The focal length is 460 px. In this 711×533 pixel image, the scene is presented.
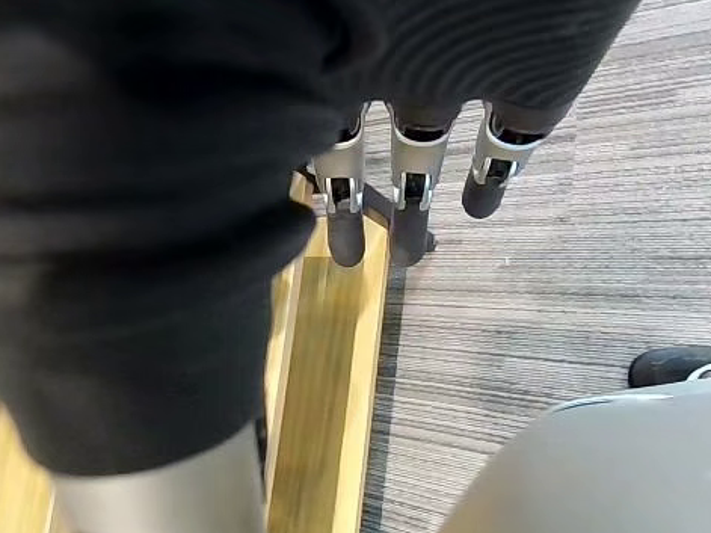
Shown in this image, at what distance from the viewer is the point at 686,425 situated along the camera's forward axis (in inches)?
5.19

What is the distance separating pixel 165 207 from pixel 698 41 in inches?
25.27

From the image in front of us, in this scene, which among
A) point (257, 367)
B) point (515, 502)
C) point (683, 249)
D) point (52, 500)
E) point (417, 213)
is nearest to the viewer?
point (257, 367)

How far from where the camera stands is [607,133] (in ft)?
1.703

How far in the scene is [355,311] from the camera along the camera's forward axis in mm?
560

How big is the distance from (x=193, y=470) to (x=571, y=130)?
1.947ft

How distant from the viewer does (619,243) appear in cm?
49.2

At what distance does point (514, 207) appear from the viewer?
567mm

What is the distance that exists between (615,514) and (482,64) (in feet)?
0.340

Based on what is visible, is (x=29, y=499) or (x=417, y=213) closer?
(x=417, y=213)

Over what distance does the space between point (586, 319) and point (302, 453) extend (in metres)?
0.369

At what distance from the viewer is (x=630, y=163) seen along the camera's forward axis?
50.0cm

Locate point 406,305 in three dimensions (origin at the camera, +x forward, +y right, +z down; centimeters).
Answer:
(62.8, 7.2, 5.5)

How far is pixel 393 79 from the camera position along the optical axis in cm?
6.6

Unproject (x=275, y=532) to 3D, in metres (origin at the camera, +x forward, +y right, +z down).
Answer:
(0.546, -0.095, 0.318)

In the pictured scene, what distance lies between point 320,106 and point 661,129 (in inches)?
22.52

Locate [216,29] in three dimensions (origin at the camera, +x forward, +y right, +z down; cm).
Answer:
(3.9, -1.2, -2.0)

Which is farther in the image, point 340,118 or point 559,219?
point 559,219

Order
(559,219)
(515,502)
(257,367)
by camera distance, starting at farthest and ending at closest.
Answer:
(559,219) → (515,502) → (257,367)

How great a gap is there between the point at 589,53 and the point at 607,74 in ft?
1.866

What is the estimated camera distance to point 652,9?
1.689 feet

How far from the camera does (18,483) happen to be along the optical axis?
0.273 meters

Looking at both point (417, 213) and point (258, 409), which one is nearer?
point (258, 409)
